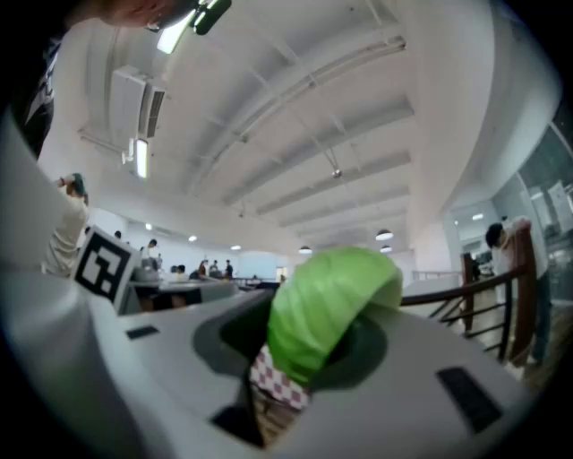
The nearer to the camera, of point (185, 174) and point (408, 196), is point (185, 174).
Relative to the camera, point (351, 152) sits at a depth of 285 centimeters.
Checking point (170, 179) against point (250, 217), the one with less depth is point (170, 179).
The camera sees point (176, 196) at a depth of 373 centimeters.
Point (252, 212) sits 573 centimeters from the camera.
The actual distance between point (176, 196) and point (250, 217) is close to 295 centimeters.
